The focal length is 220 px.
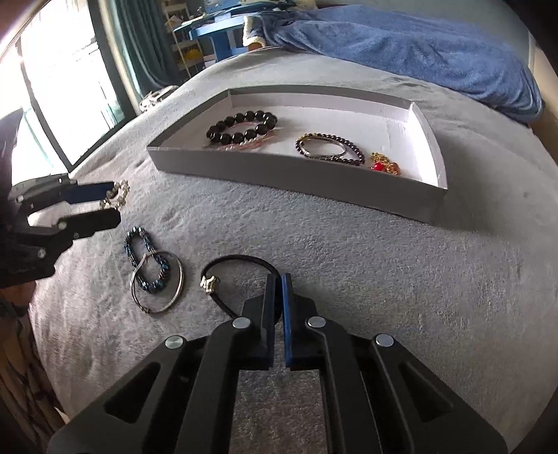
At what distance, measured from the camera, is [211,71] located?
518 mm

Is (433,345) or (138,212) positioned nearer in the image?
(433,345)

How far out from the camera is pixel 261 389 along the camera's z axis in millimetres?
91

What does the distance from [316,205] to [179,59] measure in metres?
2.259

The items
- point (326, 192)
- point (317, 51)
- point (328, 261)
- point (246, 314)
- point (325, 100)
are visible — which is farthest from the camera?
point (317, 51)

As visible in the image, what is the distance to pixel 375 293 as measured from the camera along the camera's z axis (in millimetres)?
116

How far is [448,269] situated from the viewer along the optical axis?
0.116 m

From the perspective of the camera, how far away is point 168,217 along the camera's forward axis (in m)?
0.179

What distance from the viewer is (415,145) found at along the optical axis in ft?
0.645

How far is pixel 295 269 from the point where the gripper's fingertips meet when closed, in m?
0.016

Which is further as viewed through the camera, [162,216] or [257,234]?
[162,216]

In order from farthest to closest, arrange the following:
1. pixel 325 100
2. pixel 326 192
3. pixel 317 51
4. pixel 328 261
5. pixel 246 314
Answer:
pixel 317 51
pixel 325 100
pixel 326 192
pixel 328 261
pixel 246 314

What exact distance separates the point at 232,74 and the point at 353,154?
1.706ft

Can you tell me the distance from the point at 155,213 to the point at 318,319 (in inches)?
7.01

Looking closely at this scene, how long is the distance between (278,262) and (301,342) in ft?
0.235

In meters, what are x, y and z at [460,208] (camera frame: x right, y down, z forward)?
(0.172, -0.020, 0.145)

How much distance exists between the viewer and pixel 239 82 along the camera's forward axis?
44.3 cm

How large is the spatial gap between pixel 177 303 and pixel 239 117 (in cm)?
24.9

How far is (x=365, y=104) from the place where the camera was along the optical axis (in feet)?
0.801

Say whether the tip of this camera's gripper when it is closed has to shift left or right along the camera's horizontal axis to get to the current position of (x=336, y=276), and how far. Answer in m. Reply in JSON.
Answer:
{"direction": "right", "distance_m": 0.036}

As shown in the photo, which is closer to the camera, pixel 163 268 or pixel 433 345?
pixel 433 345

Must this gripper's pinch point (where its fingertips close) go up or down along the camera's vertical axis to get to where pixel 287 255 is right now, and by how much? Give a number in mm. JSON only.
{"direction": "up", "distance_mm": 19}

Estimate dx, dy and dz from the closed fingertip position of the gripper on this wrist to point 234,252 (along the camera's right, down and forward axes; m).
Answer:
(-0.030, -0.020, 0.018)

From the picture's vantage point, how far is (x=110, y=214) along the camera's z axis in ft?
0.408

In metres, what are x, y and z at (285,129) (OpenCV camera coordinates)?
(0.012, -0.123, 0.244)

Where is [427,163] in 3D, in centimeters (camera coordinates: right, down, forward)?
(14.3, -6.2, 16.0)

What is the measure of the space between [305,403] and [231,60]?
85.0 cm
